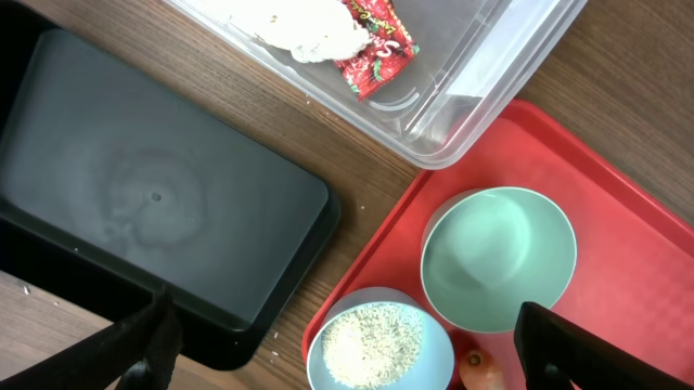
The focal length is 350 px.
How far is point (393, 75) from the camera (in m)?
0.254
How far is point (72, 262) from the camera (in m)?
0.296
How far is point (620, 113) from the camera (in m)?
0.290
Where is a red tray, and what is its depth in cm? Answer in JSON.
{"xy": [627, 299], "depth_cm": 33.1}
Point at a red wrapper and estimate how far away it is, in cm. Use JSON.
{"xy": [386, 55], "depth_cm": 25.0}
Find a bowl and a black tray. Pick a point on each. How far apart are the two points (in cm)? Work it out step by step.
Bowl: pixel (500, 238), depth ≈ 30.9 cm
Black tray: pixel (150, 202), depth ≈ 29.3 cm
Difference across the image ≈ 30.2 cm
Depth difference = 30.9 - 29.3 = 1.6 cm
Straight-line distance = √(difference across the image² + depth difference²) = √(30.2² + 1.6²) = 30.2 cm
